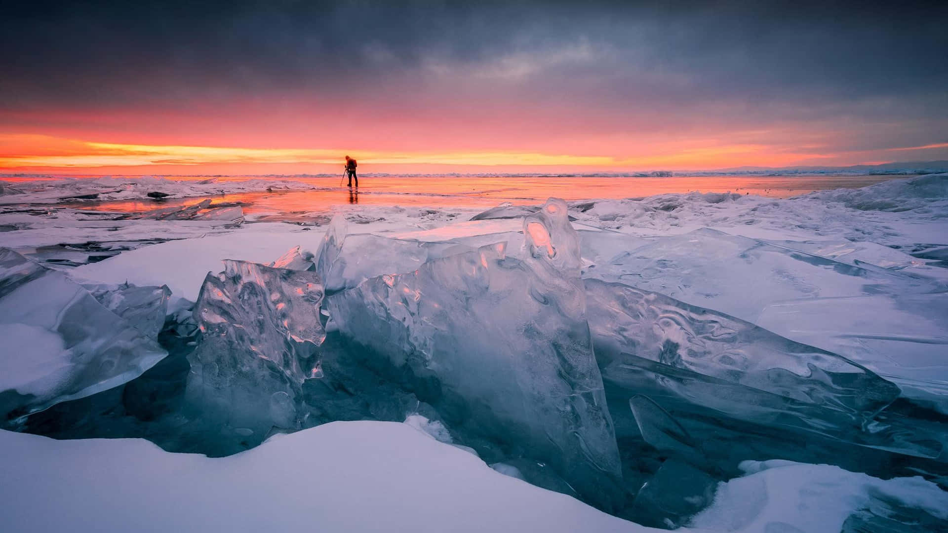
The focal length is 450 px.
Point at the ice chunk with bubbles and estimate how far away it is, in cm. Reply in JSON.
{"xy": [724, 348], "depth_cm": 148.4}
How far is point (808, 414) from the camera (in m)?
1.326
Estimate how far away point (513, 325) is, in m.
1.387
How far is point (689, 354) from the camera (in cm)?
151.0
